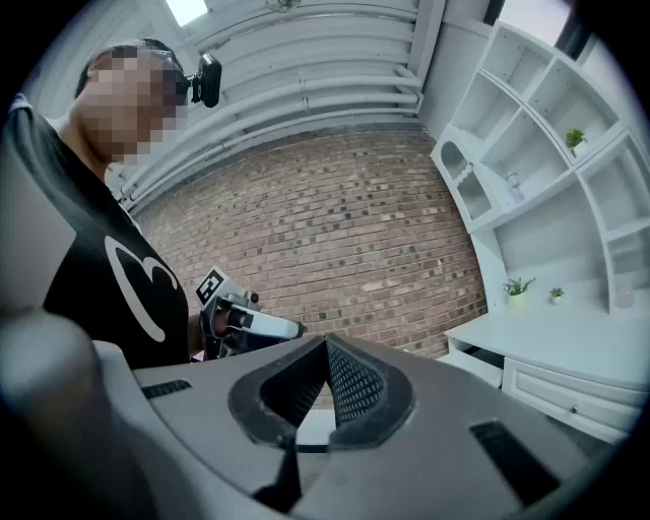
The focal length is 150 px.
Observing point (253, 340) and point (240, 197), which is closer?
point (253, 340)

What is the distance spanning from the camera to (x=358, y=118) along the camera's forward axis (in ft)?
3.86

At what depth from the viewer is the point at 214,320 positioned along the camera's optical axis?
182mm

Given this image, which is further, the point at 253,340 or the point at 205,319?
the point at 253,340

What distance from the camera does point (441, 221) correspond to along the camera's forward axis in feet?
2.95

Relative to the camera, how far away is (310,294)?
0.88 metres

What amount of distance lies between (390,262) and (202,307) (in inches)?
35.35

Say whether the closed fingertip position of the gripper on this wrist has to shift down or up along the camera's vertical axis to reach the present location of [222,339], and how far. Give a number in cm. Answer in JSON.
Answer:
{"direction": "down", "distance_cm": 6.6}

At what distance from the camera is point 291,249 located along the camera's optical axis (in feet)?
3.10

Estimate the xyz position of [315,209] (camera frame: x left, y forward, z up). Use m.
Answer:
(0.066, 0.989, 0.326)

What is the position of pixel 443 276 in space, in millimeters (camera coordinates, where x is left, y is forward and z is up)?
(-744, 827, -113)

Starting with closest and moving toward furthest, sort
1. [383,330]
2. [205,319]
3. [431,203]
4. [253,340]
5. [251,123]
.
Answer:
[205,319] < [253,340] < [383,330] < [431,203] < [251,123]

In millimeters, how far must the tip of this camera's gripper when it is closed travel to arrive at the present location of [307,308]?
798

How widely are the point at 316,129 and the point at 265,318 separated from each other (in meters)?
1.62

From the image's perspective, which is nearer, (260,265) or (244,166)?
(260,265)

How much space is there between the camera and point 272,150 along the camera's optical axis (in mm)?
1162

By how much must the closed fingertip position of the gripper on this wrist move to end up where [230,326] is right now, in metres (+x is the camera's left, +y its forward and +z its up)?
(0.136, 0.092, -0.049)

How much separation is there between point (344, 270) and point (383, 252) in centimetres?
26.0

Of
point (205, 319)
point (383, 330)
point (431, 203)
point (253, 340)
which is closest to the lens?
point (205, 319)

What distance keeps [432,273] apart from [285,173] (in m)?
1.25

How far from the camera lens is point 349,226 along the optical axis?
94.4 cm

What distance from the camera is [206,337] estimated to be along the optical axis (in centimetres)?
18.3

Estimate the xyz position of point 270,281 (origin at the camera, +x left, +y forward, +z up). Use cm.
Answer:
(33.7, 91.3, -14.2)

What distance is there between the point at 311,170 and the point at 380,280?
931 millimetres

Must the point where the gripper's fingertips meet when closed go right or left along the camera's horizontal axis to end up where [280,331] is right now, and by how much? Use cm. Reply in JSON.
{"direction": "left", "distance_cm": 5.1}

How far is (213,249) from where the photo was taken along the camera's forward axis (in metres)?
1.00

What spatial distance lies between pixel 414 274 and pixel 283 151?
1390mm
